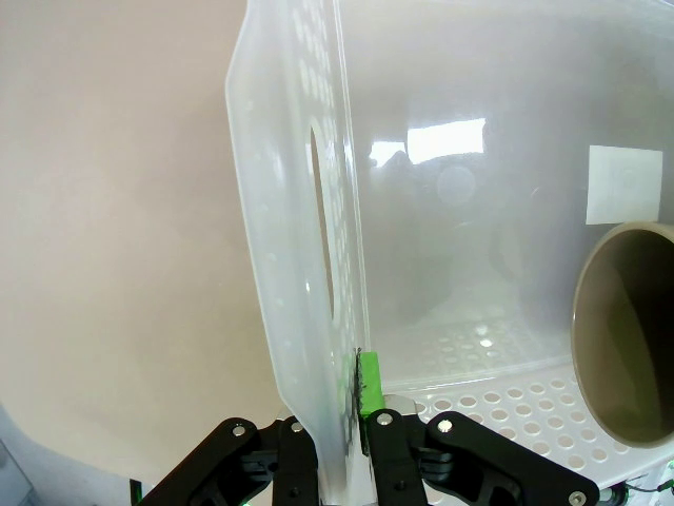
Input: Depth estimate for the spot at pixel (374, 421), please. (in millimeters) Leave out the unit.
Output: 98
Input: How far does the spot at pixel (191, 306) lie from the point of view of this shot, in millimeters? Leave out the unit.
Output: 201
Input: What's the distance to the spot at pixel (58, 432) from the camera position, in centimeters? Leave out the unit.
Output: 28.7
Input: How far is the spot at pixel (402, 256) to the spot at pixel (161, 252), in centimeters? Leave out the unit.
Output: 12.6
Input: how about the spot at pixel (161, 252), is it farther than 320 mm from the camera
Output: Nope
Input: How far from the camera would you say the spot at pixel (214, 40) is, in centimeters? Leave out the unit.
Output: 14.9
